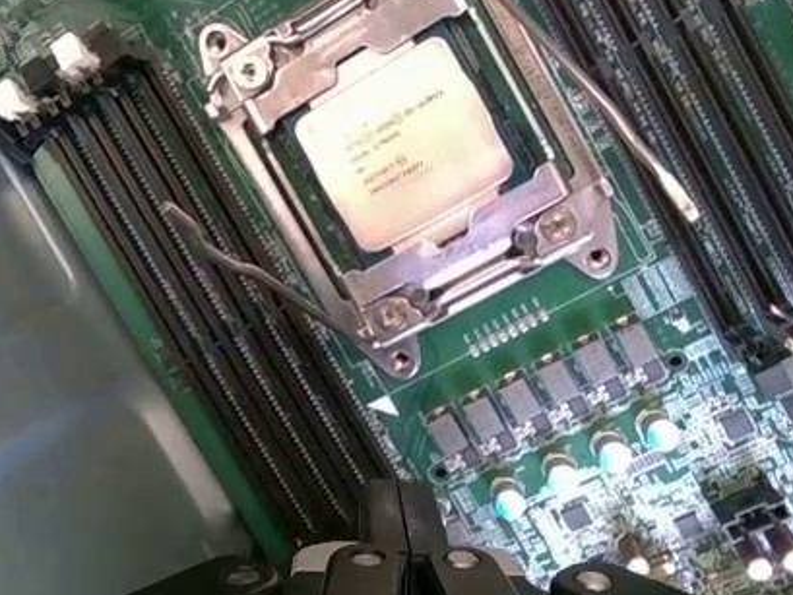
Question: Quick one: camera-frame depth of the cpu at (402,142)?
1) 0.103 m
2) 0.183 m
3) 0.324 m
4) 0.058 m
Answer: 2

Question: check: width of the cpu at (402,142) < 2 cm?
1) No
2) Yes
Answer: 1

